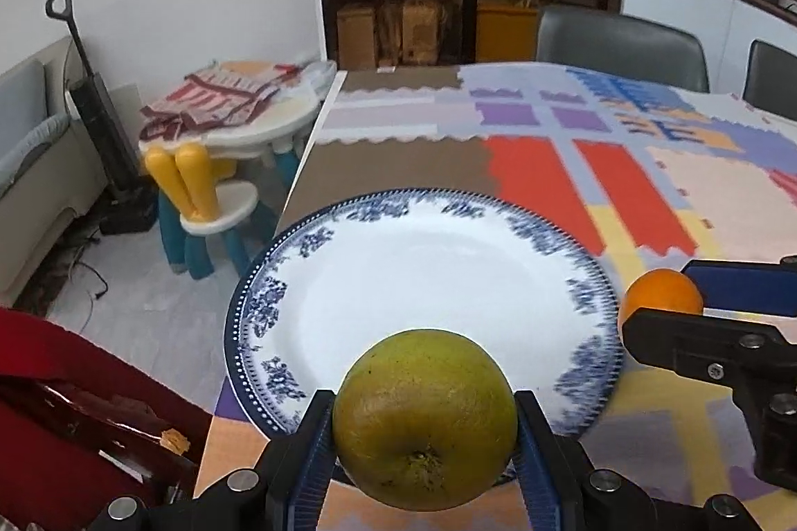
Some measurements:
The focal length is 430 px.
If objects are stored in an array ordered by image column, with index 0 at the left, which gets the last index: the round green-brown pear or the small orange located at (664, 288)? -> The small orange.
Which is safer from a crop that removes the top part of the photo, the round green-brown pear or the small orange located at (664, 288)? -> The round green-brown pear.
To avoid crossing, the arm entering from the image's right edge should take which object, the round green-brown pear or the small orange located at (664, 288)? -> The small orange.
